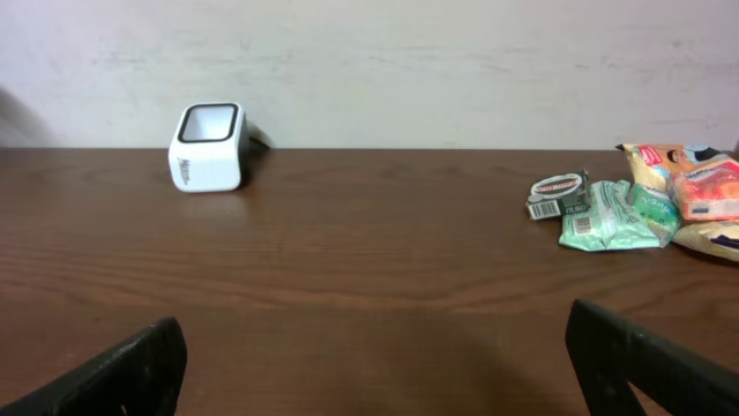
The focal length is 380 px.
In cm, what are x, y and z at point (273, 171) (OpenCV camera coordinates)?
(-13.7, -5.1, 55.1)

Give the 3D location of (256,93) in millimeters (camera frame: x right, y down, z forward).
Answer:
(-170, -177, 583)

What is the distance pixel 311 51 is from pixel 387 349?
437 mm

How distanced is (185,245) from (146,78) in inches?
13.14

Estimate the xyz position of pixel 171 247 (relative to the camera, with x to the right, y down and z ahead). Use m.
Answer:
(-0.208, 0.044, 0.399)

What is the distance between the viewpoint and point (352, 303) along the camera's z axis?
0.326 metres

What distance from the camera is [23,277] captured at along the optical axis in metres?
0.363

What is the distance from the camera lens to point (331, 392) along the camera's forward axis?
10.08 inches

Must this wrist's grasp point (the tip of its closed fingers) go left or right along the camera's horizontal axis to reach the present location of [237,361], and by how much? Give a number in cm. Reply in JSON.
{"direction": "left", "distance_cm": 9.6}

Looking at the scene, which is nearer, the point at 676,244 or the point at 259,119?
the point at 676,244

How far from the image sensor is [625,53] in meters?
0.531

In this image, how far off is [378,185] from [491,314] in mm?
248

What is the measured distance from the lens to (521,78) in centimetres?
55.4

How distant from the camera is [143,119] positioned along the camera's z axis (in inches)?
24.20

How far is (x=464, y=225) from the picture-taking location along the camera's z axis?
0.425 m

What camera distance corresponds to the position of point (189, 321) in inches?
12.30

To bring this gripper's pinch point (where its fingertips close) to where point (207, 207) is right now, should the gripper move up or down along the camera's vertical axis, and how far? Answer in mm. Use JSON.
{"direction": "up", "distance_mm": 33}

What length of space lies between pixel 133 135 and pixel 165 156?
0.272 feet

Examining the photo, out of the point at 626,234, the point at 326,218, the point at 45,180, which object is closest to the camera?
the point at 626,234

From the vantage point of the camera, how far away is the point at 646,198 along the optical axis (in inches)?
15.81

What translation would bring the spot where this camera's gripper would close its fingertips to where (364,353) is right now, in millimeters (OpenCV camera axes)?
(-1, 76, 188)

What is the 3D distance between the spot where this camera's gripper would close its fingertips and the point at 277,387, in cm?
19.9

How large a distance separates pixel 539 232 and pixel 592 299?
4.04 inches

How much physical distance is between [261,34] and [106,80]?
0.873 feet

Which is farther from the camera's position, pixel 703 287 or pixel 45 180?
pixel 45 180

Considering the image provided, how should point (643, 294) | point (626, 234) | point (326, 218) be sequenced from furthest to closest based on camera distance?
point (326, 218), point (626, 234), point (643, 294)

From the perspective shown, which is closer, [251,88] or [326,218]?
[326,218]
